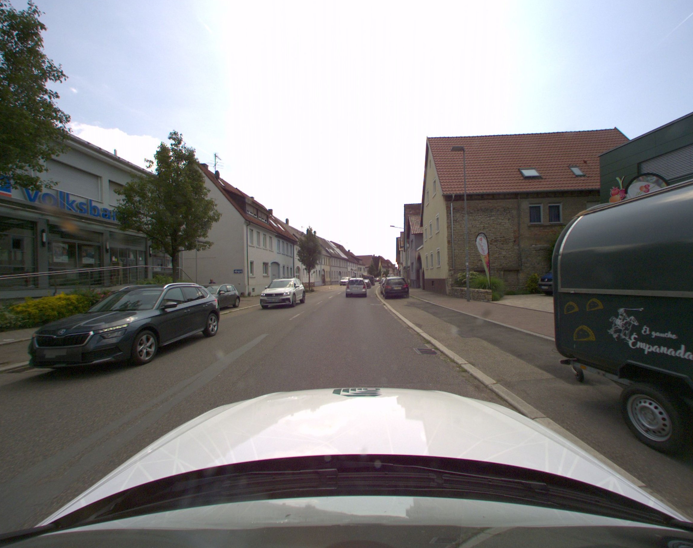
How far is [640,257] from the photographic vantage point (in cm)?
251

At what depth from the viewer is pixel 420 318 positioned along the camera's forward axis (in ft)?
34.7

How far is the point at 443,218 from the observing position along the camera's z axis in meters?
20.5

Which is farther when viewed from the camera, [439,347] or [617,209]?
[439,347]

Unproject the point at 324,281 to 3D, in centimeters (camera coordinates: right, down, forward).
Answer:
(-482, 157, 6428)

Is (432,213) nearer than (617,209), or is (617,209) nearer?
(617,209)

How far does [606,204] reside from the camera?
3414mm

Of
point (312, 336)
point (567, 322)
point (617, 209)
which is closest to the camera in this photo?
point (617, 209)

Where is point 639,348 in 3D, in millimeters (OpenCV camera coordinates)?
(2598, 653, 2517)

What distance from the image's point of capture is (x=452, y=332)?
782 cm

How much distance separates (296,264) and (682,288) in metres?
41.8

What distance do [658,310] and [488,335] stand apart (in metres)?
4.84

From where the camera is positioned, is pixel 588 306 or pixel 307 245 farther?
pixel 307 245

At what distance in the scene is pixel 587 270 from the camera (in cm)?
304

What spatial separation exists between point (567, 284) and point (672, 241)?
1.17 meters

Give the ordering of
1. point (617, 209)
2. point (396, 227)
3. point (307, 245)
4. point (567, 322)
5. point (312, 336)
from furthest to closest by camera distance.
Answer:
point (396, 227) > point (307, 245) > point (312, 336) > point (567, 322) > point (617, 209)

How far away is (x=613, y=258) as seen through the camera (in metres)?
2.76

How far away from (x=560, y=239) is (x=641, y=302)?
1274 mm

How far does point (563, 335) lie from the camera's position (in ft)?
11.3

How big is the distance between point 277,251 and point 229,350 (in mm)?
28697

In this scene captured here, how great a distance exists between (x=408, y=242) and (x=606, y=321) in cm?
3880

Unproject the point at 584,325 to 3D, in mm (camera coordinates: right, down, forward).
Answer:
(2647, 569, 3167)

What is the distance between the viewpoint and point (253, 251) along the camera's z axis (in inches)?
1086
